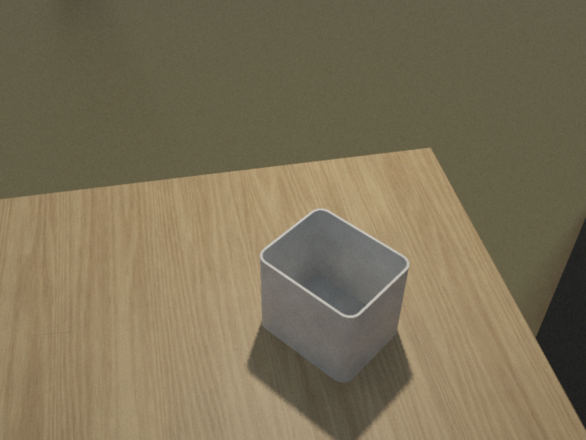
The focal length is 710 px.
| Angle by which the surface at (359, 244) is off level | 90° |
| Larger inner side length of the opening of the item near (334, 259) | 11 centimeters |
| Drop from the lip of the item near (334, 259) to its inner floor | 10 centimeters |
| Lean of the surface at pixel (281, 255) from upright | 0° |
